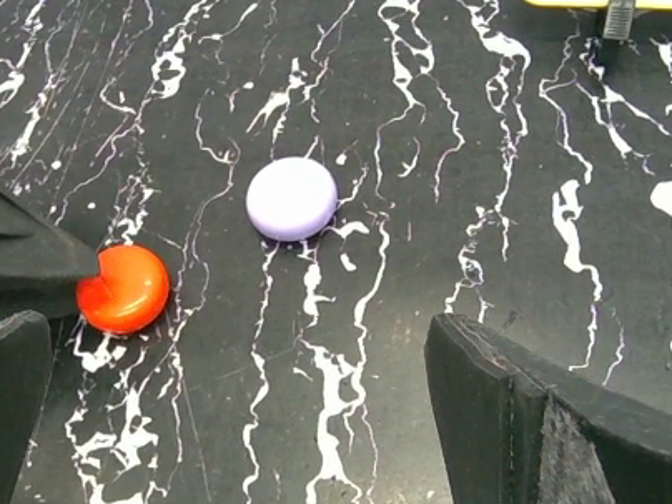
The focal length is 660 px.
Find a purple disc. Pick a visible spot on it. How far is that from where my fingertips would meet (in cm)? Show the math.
Where the fingertips would meet: at (236, 324), depth ≈ 14.9 cm
Purple disc: at (291, 198), depth ≈ 34.4 cm
Forward = object depth - fingertip depth = 34.4 - 14.9 = 19.5 cm
Right of the fingertips ≈ 1.8 cm
Down from the fingertips ≈ -4.4 cm
Straight-line distance = √(forward² + right² + down²) = √(19.5² + 1.8² + (-4.4)²) = 20.1 cm
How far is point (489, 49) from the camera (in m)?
0.391
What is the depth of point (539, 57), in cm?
37.9
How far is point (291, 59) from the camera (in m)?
0.426
